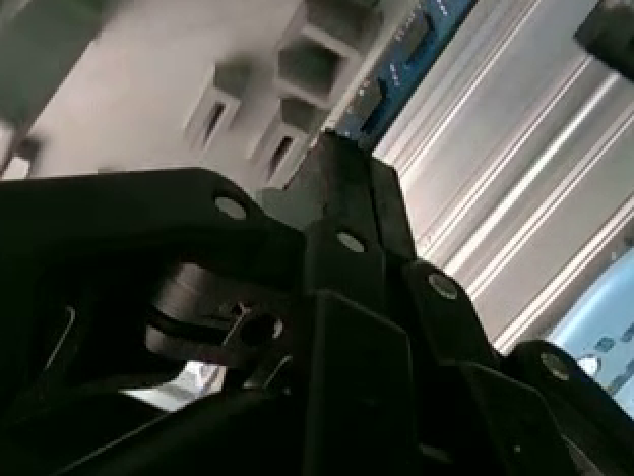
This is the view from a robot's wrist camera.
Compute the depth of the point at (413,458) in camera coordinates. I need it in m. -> ~0.084m
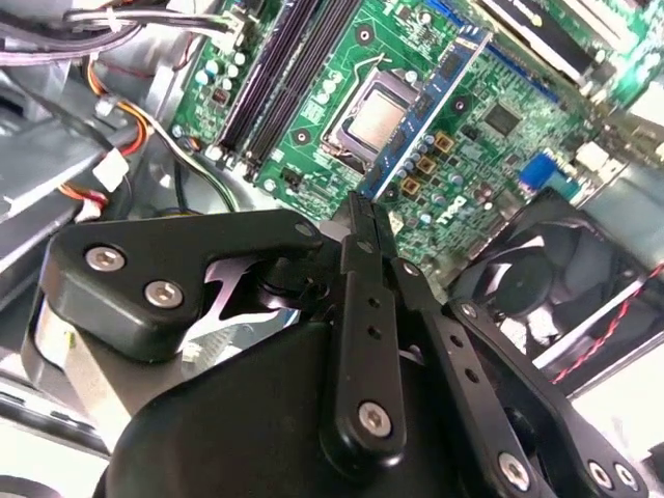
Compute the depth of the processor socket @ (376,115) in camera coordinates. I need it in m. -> ~0.267m
